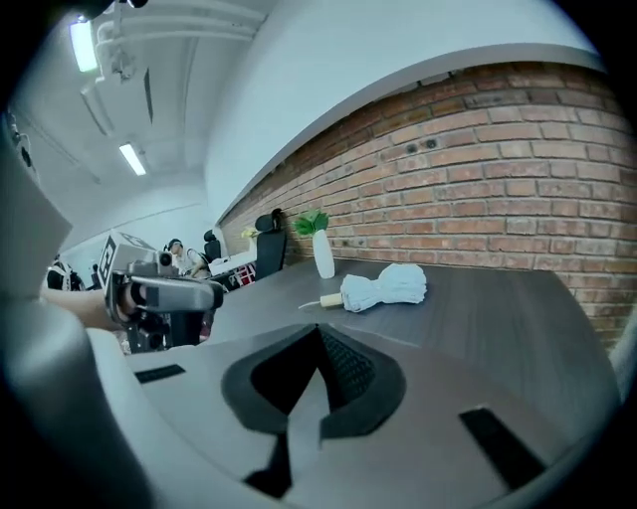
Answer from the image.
Prompt: Please report how much more distance separates the camera from the point at (388, 234) than from the point at (425, 187). Give it in centimeters. Reply in plain English.
Response: It's 16.1 centimeters deeper.

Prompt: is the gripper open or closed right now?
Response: it's hard to tell from this view whether the gripper is open or closed.

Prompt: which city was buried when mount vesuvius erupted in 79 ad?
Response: pompeii was buried by the eruption, along with nearby towns like herculaneum.

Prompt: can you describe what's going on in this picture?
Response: it's a fisheye view of an office-like room, with robot parts up close beside a dark table that has a folded umbrella and a vase on it, next to a brick wall.

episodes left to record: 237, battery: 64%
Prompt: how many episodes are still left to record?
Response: 237 episodes

Prompt: Which is the more distant of the point at (318, 294) and the umbrella at (385, 287)? Reply in plain English.
Response: The point at (318, 294) is further.

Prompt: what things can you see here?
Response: there's a dark table with a folded white umbrella, a white vase with green leaves, a brick wall, some office chairs, a person in the background and parts of a robot.

